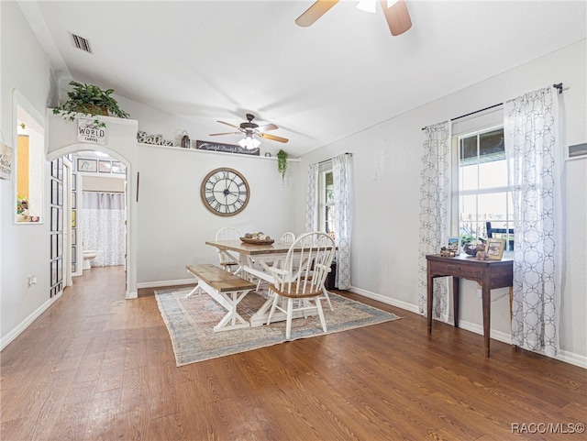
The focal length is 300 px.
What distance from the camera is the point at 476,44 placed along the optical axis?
101 inches

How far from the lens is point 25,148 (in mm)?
3781

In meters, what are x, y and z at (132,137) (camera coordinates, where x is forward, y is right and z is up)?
(4.43, -2.34, 1.20)

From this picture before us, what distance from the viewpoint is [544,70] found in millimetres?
2543

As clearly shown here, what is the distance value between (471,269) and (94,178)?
788cm

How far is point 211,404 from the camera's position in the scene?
1792 millimetres

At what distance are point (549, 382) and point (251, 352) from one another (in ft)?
6.98

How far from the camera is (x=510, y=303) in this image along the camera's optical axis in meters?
2.69

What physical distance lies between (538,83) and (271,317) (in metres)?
3.25

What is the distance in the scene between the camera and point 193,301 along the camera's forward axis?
4.11 m

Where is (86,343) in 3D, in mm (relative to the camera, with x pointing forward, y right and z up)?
(2711, -1841, -1094)

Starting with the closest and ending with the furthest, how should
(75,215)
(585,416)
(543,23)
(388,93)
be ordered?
1. (585,416)
2. (543,23)
3. (388,93)
4. (75,215)

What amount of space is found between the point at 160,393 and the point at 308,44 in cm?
312

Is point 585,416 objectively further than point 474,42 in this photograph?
No

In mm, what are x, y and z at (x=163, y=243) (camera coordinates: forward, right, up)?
(5289, -2254, -398)

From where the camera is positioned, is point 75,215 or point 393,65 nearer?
point 393,65

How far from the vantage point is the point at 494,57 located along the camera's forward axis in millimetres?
2662

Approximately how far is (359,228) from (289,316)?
2242 mm

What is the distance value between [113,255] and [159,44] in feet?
19.4

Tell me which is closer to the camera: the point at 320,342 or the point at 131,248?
the point at 320,342

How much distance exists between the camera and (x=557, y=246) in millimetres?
2396

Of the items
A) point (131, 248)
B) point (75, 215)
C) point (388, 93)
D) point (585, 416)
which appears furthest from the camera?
point (75, 215)

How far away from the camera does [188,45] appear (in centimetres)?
332
